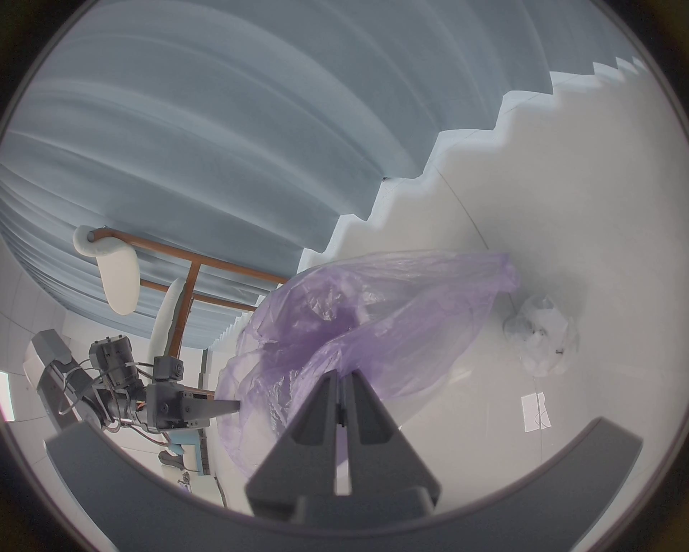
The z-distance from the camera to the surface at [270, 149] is 11.8in.
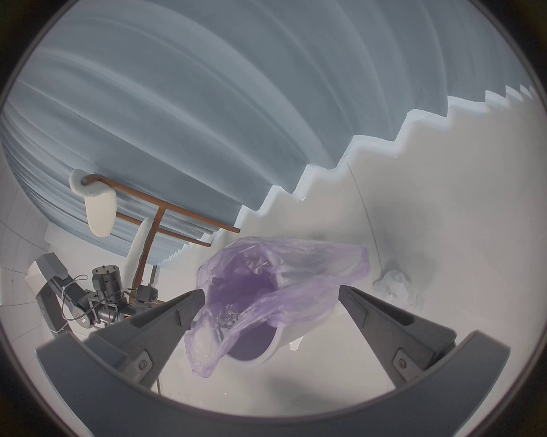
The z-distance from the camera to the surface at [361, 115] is 12.7in.
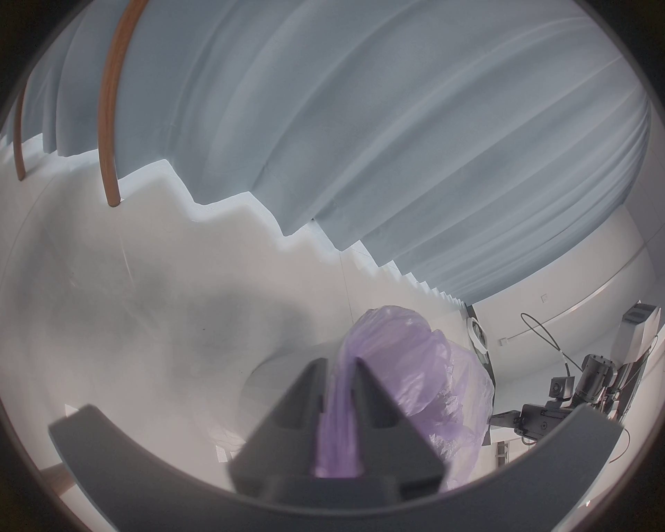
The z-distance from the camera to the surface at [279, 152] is 12.9in.
